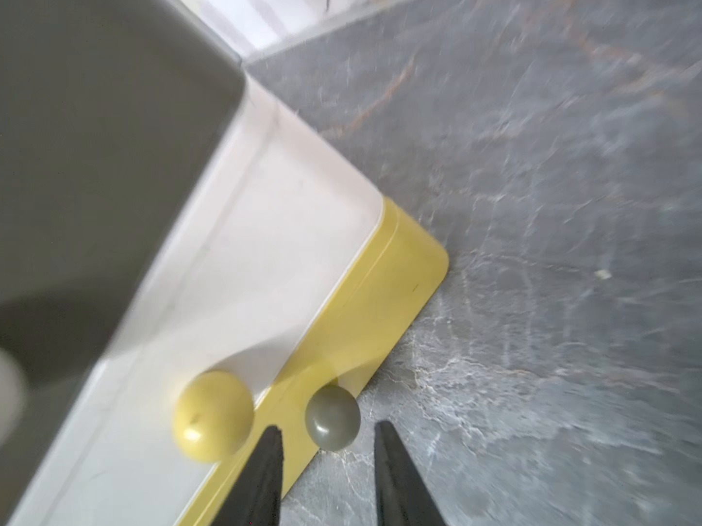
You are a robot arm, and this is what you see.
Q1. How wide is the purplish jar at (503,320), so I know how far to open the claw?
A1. can't see any purplish jar

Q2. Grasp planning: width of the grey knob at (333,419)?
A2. 2.7 centimeters

